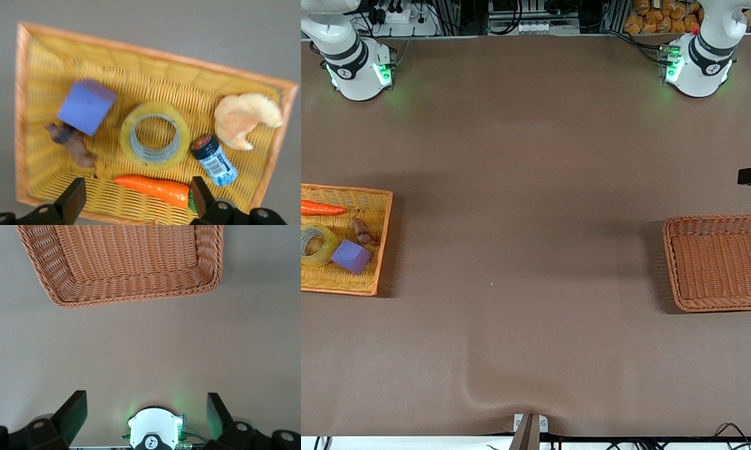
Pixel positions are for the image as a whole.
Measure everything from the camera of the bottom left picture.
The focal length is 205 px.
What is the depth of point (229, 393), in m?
0.635
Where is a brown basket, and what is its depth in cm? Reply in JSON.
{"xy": [132, 287], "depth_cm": 42.3}
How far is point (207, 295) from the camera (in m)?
0.468
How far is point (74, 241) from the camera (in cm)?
40.5
